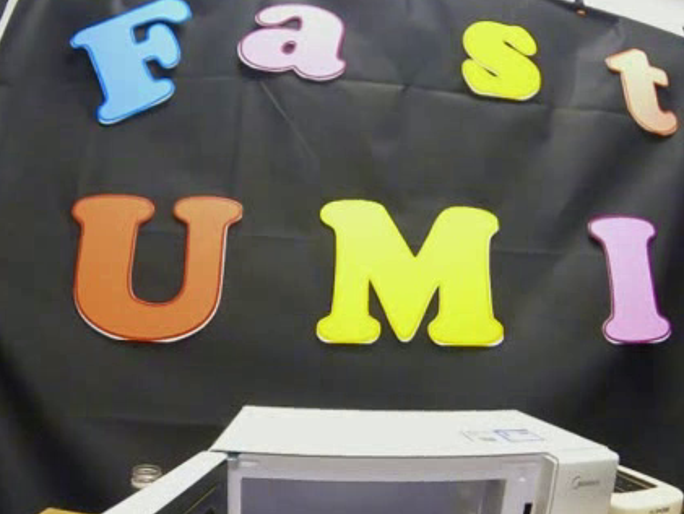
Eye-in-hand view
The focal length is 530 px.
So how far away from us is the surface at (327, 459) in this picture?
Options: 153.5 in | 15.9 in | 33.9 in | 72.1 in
15.9 in
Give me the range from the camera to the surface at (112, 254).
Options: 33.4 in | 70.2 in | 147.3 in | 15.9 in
33.4 in
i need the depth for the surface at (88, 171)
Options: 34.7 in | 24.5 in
34.7 in
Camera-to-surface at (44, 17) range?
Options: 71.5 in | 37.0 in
37.0 in
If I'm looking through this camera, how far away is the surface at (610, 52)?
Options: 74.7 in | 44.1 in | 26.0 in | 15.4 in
44.1 in
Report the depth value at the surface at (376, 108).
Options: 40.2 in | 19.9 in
40.2 in
